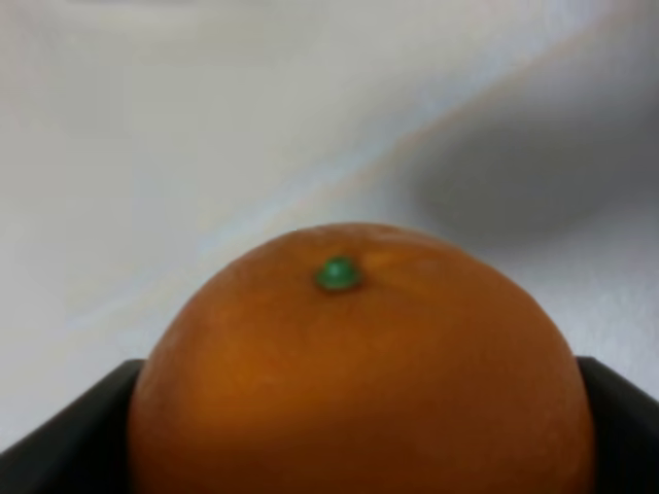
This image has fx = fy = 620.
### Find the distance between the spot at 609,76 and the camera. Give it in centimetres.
22.1

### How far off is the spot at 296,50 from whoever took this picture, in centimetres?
22.3

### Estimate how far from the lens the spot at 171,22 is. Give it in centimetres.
22.2

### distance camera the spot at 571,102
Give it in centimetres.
22.3

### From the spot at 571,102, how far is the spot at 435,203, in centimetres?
5.9

